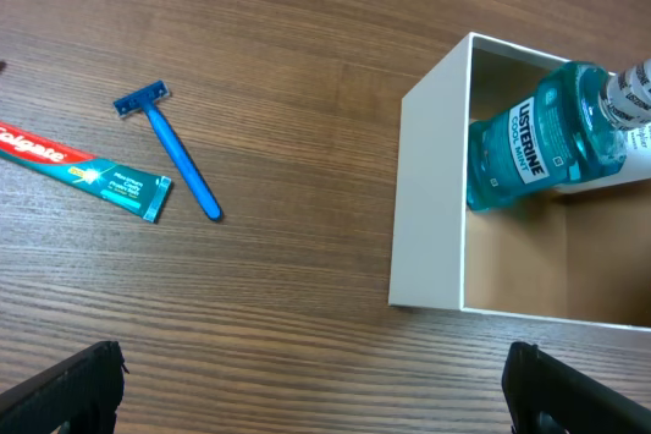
Q1. Suppose the blue razor at (175,146) leans over sideways onto the blue listerine bottle at (535,135). Which side of the blue razor at (175,146) should be propped, right or left, camera's view?
A1. right

Q2. Suppose this photo were printed on window glass so it reads correctly from indoors. Seen from outdoors, is the blue razor at (175,146) to the right or left of the toothpaste tube at (53,154)?
A2. left

Q3. Going sideways from the left border of the picture to the toothpaste tube at (53,154), would the path cross the blue listerine bottle at (535,135)'s horizontal position?
A3. no

Q4. Suppose two grippers wait at opposite side edges of the image. Which one, left or right, has the longer reach to the container at (428,183)?
A4. left

